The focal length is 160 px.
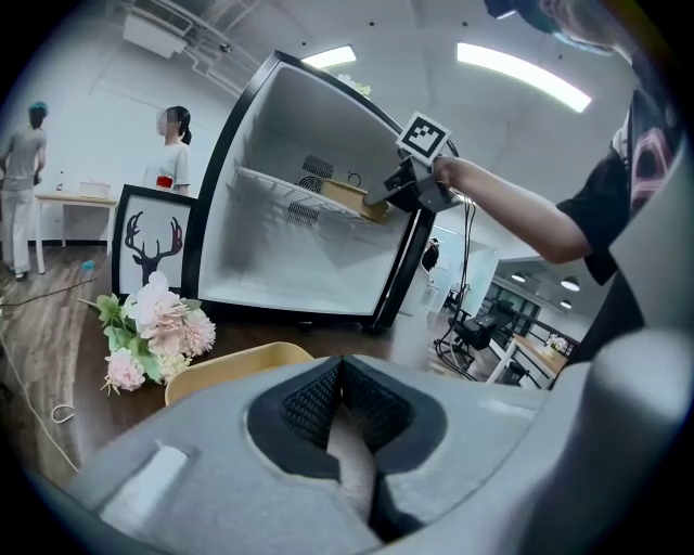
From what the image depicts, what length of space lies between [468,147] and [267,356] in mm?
4263

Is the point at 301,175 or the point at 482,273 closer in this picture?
the point at 301,175

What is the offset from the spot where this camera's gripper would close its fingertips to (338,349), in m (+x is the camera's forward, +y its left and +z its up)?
(0.199, 0.019, -0.095)

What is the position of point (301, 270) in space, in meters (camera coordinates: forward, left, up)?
(0.495, 0.130, 0.014)

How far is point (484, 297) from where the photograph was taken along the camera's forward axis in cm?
359.2

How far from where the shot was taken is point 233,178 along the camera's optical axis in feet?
0.718

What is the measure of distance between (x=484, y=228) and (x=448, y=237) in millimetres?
1068

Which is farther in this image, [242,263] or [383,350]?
[242,263]

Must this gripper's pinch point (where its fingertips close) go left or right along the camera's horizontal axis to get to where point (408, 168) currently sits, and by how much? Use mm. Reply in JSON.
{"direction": "right", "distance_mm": 99}

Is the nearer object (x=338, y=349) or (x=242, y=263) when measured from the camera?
(x=338, y=349)

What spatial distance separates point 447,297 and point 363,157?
15.035 ft

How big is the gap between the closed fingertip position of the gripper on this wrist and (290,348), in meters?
0.142

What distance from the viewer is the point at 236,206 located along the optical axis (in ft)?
1.086

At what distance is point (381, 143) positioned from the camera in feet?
1.053

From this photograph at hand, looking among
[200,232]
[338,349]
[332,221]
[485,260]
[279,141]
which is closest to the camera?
[200,232]

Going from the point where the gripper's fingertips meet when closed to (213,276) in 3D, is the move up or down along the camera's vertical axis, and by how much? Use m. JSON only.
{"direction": "up", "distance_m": 0.050}

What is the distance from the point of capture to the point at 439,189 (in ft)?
0.774

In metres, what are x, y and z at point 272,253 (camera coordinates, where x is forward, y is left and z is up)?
(0.441, 0.202, 0.062)

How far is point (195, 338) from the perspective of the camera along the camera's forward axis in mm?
159

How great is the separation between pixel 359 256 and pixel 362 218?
0.157 m

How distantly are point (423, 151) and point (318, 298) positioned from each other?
0.355 m

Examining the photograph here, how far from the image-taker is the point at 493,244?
3.432 meters

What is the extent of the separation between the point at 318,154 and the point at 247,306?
1.429 feet

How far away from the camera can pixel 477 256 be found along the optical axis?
12.740 feet

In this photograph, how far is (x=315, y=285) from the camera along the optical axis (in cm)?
45.9

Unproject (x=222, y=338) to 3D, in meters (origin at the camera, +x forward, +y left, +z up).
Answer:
(0.218, 0.194, -0.102)

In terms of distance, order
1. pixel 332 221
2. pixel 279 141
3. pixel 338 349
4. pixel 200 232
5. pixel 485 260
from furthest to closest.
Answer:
1. pixel 485 260
2. pixel 332 221
3. pixel 279 141
4. pixel 338 349
5. pixel 200 232
